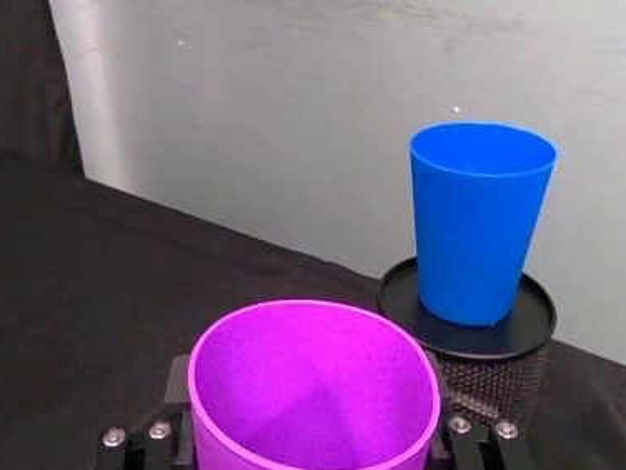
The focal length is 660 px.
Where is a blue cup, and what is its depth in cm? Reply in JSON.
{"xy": [481, 184], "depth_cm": 26.7}
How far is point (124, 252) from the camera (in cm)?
55.3
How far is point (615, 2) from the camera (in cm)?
60.8
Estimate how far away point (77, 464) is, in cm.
35.6
